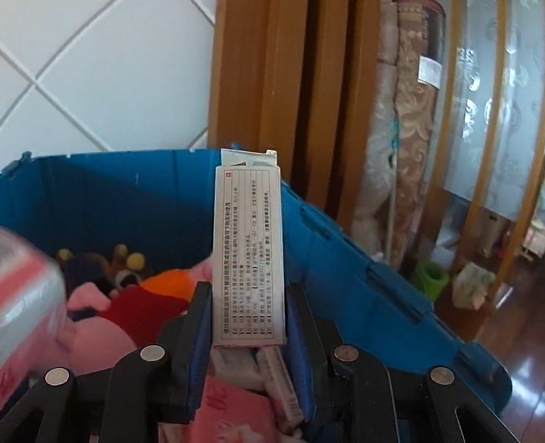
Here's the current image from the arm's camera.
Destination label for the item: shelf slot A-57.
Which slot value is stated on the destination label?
A-57
From this vantage point, how far off is the spot at (441, 408)? Use m. Use a full sentence.
From the viewpoint of this photo, the spot at (441, 408) is 0.055 metres away.
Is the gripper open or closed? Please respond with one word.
Closed
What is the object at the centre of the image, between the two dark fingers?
A tall white box with printed text
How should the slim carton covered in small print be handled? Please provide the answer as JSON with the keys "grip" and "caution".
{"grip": "hold gently by the two long sides", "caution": "avoid crushing the thin cardboard"}
Distance from camera: which is greater, the spot at (241, 440) or the tall white medicine box at (249, 238)? Use a full sentence.
In terms of distance to the camera, between the spot at (241, 440) and the tall white medicine box at (249, 238) the larger belongs to the spot at (241, 440).
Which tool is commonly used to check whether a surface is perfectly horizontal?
A spirit level
